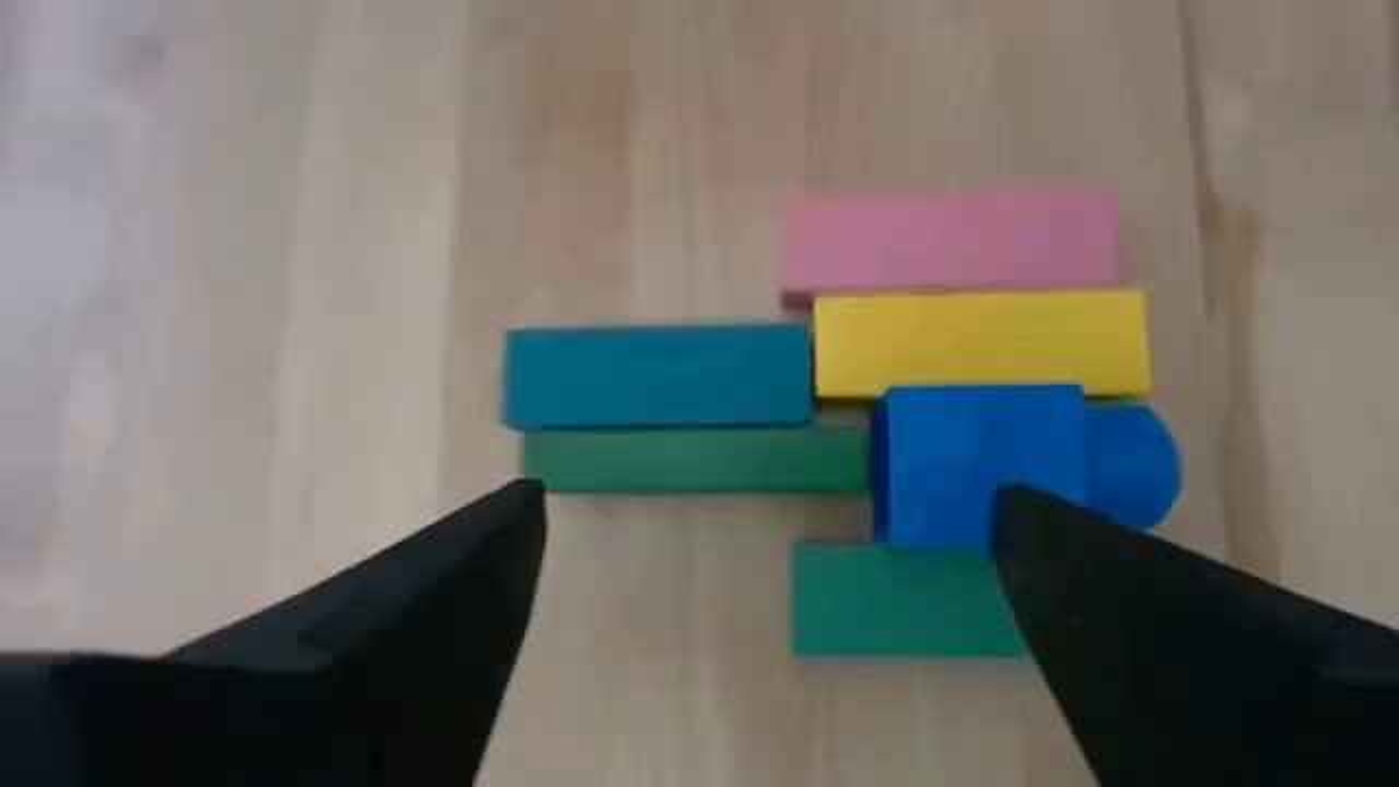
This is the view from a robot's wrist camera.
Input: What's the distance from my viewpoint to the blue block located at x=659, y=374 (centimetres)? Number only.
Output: 16.1
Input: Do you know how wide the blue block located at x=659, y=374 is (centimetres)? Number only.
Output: 2.3
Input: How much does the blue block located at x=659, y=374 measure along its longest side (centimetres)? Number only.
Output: 7.0
